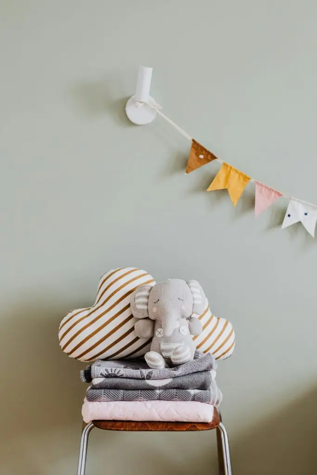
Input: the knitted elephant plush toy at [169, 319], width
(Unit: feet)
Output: 0.5 feet
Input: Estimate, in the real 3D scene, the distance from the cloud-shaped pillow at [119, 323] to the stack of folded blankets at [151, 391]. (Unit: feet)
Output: 0.7 feet
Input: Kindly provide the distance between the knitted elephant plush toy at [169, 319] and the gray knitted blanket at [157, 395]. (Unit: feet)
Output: 0.6 feet
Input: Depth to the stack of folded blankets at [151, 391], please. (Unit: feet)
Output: 5.6 feet
